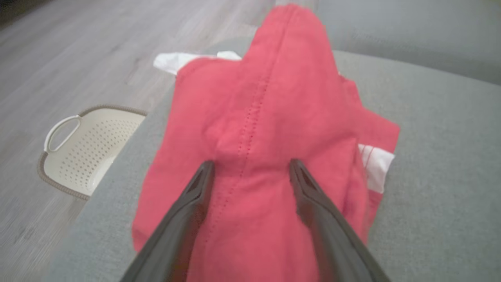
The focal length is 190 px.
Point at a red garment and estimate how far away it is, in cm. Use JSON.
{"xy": [267, 110], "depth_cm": 10.5}
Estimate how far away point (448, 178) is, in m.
0.159
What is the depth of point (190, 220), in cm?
7.3
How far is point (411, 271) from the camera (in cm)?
12.8
